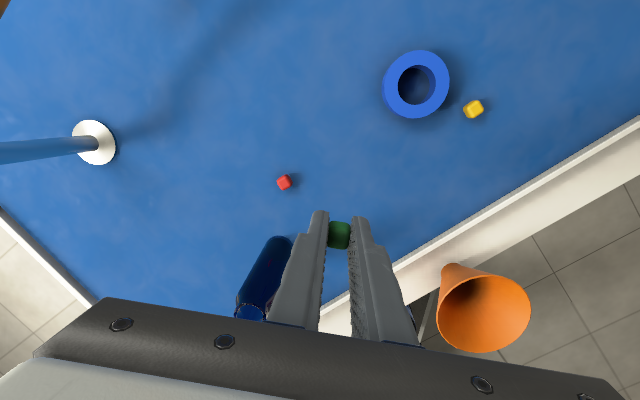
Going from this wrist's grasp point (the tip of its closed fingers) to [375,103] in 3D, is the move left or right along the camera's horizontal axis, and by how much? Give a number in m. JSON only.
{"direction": "right", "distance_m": 0.051}

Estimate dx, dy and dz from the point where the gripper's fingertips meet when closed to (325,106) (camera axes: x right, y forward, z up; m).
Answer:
(-0.007, 0.139, 0.130)

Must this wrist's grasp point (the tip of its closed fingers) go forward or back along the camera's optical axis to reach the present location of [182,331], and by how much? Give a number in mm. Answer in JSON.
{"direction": "back", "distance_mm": 139}

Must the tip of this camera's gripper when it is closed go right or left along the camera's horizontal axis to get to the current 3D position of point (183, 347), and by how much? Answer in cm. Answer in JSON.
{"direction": "left", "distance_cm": 4.3}

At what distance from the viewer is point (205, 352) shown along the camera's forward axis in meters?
0.064

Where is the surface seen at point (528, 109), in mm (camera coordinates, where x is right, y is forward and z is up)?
(236, 334, 102)

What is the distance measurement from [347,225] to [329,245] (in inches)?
0.71

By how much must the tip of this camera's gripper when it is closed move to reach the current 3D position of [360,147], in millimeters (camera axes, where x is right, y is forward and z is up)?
(36, 150, 84)

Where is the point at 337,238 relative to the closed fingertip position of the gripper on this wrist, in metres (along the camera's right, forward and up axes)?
(-0.002, -0.016, -0.004)

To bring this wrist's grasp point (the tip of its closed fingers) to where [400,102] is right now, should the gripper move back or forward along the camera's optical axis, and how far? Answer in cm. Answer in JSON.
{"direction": "forward", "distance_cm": 11.2}

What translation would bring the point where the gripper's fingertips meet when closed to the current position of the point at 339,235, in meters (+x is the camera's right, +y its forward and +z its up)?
(0.000, -0.017, -0.002)

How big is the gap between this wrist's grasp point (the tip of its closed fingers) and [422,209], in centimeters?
20.3

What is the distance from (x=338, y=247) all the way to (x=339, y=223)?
0.016m

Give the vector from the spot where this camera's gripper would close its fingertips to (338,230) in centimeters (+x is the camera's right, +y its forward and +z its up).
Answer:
(-0.1, -1.7, 0.1)

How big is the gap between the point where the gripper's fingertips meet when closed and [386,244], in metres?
0.201

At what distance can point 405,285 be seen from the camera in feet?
1.370

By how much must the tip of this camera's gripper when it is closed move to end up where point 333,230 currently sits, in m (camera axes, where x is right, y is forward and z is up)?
(-0.004, -0.017, 0.001)

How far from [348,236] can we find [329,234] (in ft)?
0.041

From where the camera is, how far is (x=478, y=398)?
0.205 ft

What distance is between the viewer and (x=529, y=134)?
341mm
